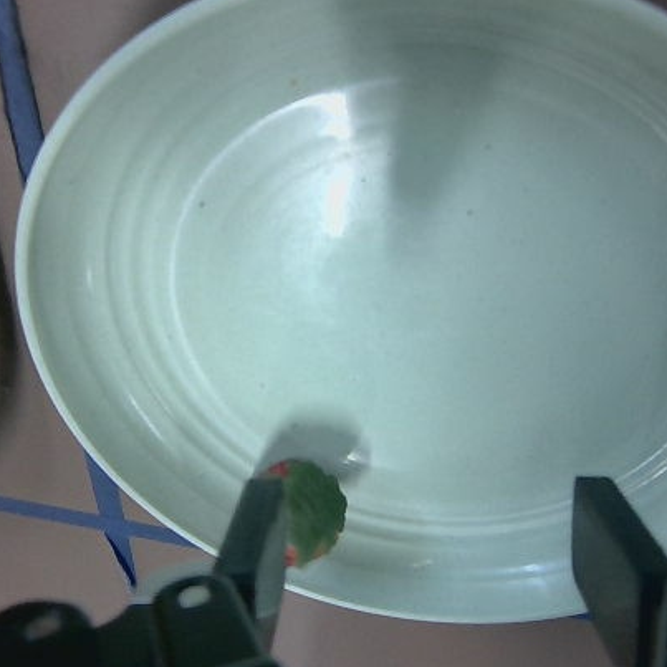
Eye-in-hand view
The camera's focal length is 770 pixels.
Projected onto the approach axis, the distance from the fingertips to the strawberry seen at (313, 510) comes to six centimetres.
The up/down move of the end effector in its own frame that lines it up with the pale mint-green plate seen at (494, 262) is five centimetres up.
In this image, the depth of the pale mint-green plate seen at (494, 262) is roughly nineteen centimetres.
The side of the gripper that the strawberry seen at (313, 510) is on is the left.
